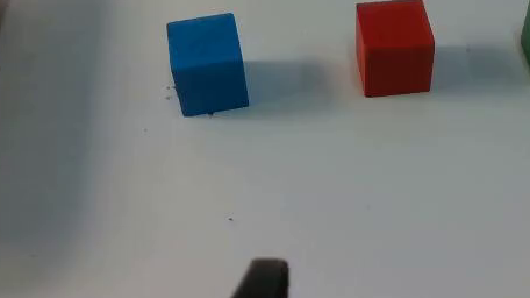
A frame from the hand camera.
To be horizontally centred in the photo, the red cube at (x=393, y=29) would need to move left.
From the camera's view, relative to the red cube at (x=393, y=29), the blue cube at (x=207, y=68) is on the left.
